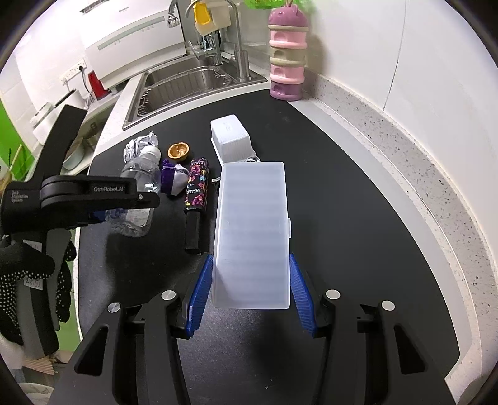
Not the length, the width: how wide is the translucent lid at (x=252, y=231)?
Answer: 4.7 cm
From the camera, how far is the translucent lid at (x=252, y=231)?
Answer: 11.9 cm
